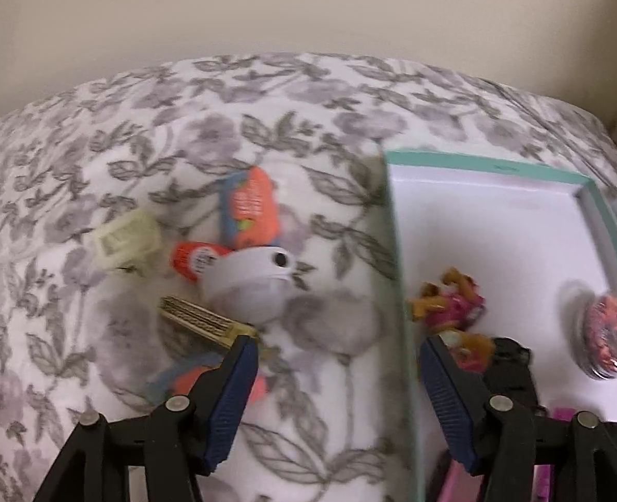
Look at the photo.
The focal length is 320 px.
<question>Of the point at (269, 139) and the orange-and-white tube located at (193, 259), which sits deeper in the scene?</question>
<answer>point at (269, 139)</answer>
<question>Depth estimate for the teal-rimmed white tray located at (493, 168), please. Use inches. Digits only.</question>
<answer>9.1</answer>
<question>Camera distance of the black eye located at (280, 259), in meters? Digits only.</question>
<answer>0.177</answer>
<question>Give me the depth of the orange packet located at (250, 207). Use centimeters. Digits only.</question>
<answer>21.6</answer>
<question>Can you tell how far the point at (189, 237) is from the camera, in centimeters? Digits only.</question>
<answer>23.1</answer>
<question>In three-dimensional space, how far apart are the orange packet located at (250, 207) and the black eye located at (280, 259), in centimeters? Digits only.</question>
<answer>5.7</answer>
